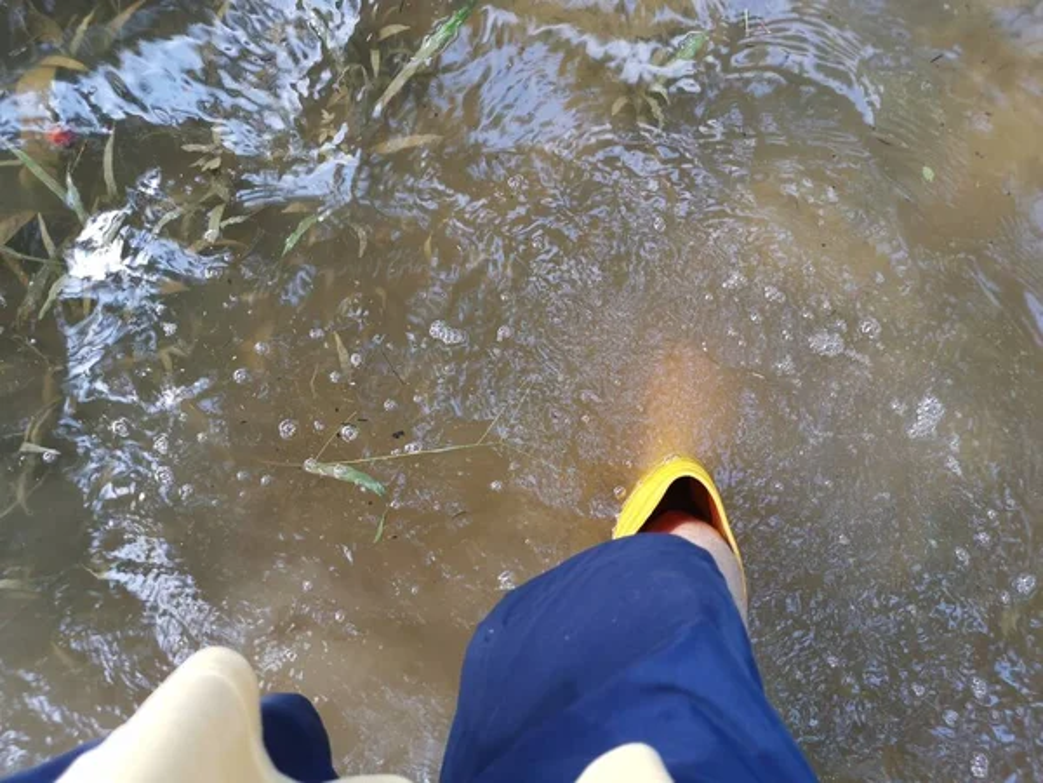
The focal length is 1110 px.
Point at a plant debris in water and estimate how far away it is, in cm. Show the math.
Pixel: (345, 475)
Edges: (305, 461), (386, 489)
Span in pixels = sqrt((386 - 305)**2 + (489 - 461)**2) = 86 px
Physical span ~ 8.0 cm
Depth = focal length * physical span / span in pixels = 1110 * 8.0 / 86 = 103.3 cm
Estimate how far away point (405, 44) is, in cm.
106.1
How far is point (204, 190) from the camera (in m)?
1.063
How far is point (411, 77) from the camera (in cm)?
105.4
